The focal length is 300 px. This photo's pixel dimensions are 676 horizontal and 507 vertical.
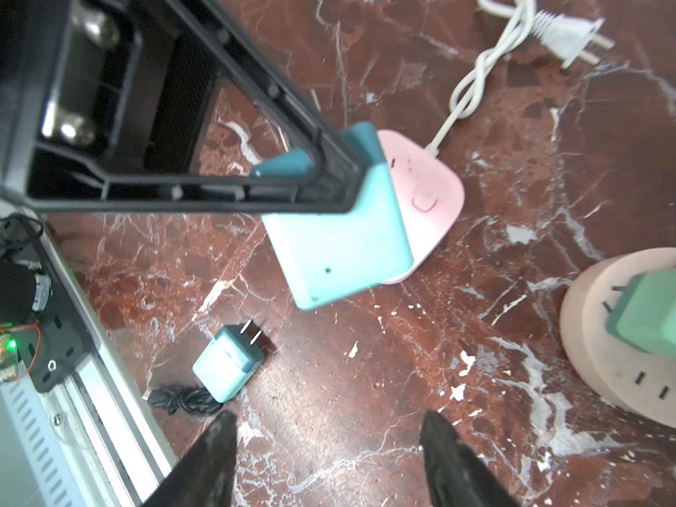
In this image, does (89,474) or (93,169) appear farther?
(89,474)

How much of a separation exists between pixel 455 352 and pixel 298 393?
0.132m

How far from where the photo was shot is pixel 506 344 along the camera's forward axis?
0.232 meters

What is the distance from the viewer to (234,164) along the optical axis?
307 millimetres

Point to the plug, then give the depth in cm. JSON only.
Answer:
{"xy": [339, 242], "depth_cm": 9.0}

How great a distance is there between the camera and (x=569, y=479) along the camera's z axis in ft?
0.693

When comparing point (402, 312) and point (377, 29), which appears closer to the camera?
point (402, 312)

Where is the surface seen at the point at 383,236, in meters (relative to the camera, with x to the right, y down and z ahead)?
(0.013, -0.005, 0.091)

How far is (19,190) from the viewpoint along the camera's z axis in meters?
0.061

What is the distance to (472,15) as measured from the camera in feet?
0.927

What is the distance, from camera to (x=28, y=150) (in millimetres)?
60

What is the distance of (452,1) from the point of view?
28.9 centimetres

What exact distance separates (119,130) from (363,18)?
0.316 meters

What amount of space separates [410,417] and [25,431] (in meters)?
0.387

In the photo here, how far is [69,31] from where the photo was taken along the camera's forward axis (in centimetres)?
5.8

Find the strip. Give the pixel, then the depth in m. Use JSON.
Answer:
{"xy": [422, 205], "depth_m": 0.230}

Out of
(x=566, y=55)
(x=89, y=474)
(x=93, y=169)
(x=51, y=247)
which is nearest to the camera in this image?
(x=93, y=169)

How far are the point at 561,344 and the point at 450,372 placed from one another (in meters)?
0.080

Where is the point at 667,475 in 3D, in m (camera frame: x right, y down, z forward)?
(0.211, 0.133, 0.203)
